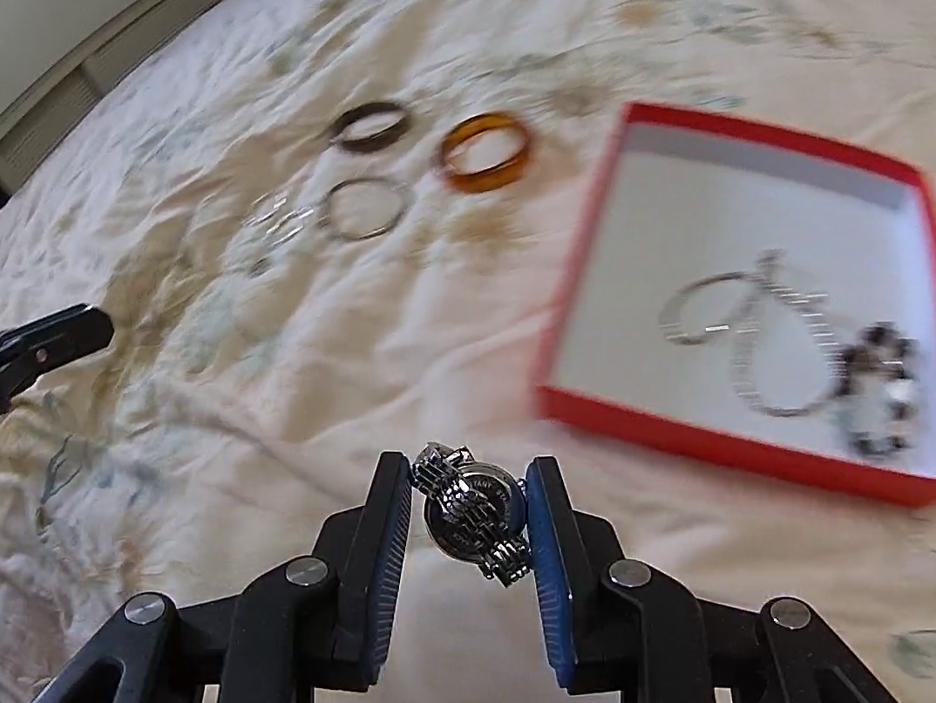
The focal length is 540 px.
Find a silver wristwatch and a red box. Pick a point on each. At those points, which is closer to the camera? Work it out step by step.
Silver wristwatch: pixel (473, 513), depth ≈ 11.4 cm
Red box: pixel (926, 260), depth ≈ 22.3 cm
Depths: 11.4 < 22.3
Answer: silver wristwatch
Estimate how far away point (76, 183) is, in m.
0.60
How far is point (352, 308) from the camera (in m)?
0.33
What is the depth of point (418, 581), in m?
0.22
